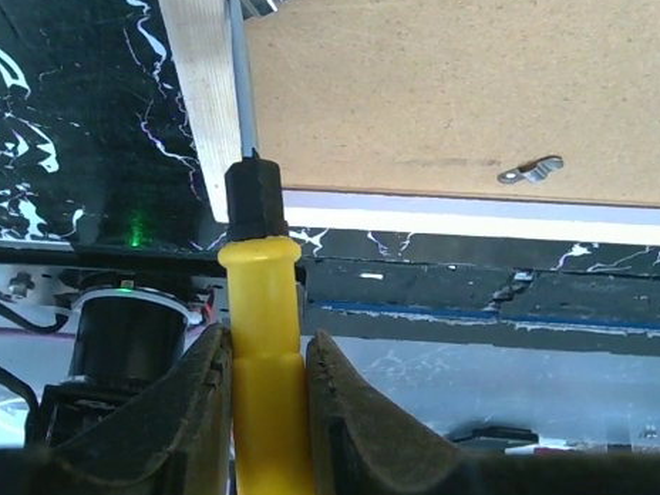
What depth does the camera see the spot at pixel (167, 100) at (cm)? 20.6 cm.
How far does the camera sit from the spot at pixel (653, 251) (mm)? 298 mm.
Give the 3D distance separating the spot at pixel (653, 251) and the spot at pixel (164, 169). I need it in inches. 8.9 in.
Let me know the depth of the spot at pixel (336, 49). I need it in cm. 17.9 cm.
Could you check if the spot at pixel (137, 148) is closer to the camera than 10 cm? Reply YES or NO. NO.
